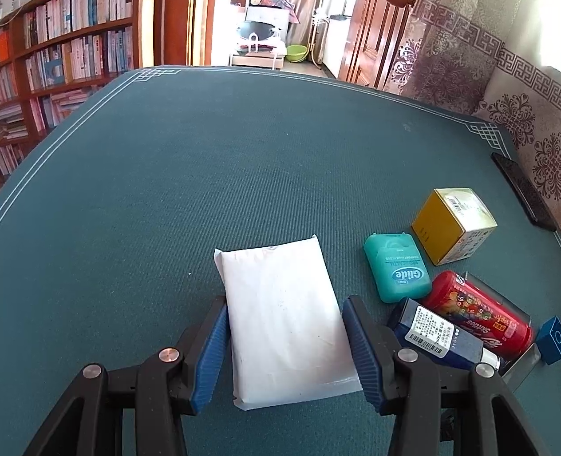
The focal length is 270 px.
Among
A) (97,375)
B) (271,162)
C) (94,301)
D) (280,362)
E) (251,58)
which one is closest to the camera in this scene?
(97,375)

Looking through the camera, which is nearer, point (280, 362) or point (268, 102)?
point (280, 362)

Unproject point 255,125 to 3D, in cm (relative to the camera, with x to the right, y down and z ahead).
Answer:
(-2.8, -11.4, 28.9)

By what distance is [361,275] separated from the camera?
17.9cm

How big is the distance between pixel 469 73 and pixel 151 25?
3.744ft

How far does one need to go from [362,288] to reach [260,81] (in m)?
0.351

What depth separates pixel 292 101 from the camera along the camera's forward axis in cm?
34.2

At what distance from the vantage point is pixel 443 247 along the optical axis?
18.1cm

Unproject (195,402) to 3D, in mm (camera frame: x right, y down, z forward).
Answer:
(-24, 49, 63)

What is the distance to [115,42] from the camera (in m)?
0.791

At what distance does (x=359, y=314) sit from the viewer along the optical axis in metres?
0.100

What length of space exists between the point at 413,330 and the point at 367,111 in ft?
1.077

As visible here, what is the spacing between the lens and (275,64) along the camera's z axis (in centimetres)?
280.6

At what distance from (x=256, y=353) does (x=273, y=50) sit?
10.429 feet

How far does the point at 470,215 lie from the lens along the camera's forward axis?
17.0cm

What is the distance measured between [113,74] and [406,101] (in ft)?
3.821

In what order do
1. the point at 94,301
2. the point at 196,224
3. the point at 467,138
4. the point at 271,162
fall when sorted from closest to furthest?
the point at 94,301 < the point at 196,224 < the point at 271,162 < the point at 467,138

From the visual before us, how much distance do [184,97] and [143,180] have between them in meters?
0.173

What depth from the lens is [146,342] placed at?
130 mm

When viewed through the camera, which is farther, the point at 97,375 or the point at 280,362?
the point at 280,362

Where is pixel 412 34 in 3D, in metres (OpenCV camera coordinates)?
(0.237, -0.353, 0.359)

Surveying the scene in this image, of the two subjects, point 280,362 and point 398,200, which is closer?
point 280,362

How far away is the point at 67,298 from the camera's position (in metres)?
0.135
